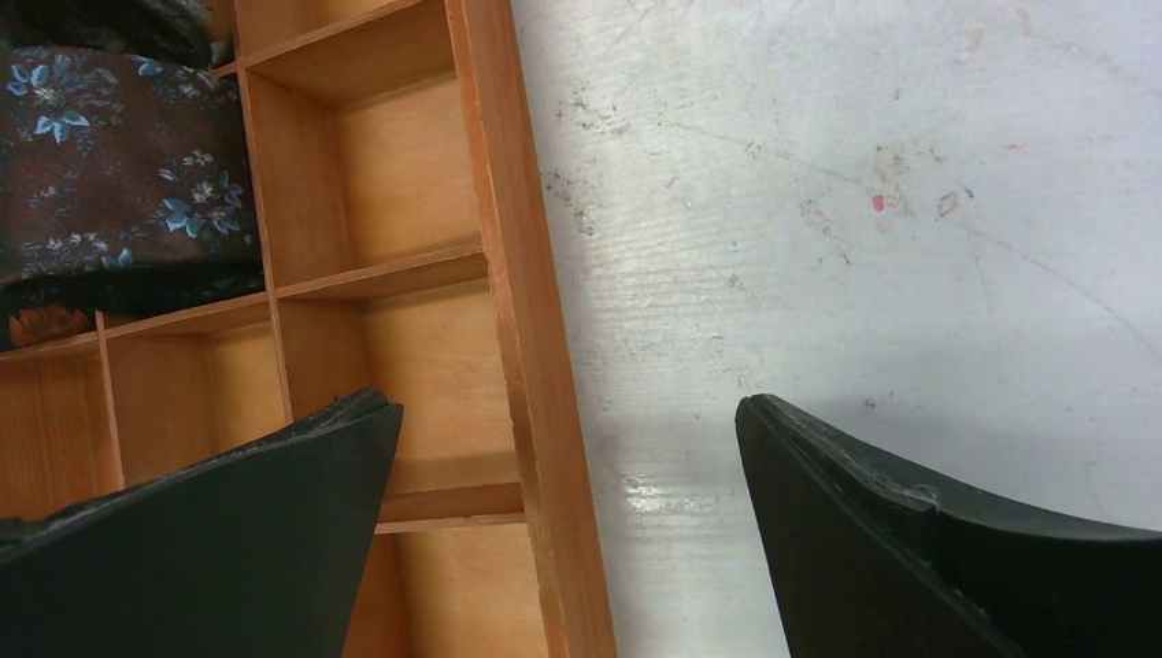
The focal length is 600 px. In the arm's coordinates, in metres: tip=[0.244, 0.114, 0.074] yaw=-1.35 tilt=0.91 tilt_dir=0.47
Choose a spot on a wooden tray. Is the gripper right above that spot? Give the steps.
Wooden tray: pixel (404, 307)
Spot straight below the gripper: (627, 378)
Gap right in the picture ≈ -0.090 m
Gap up in the picture ≈ 0.026 m
Picture right, in the arm's axes = (cos(yaw), sin(yaw)) = (cos(-1.35), sin(-1.35)) = (0.219, -0.976)
Picture up, in the arm's axes = (-sin(yaw), cos(yaw)) = (0.976, 0.219)
Move = gap right × picture right + gap up × picture up = -0.090 × (0.219, -0.976) + 0.026 × (0.976, 0.219) = (0.006, 0.094) m
Target = tip + move = (0.244, 0.114) + (0.006, 0.094) = (0.250, 0.208) m
Distance to move = √(0.006² + 0.094²) = 0.094 m
Lined up (within 0.02 m)? 0.094 ≥ 0.02, so no
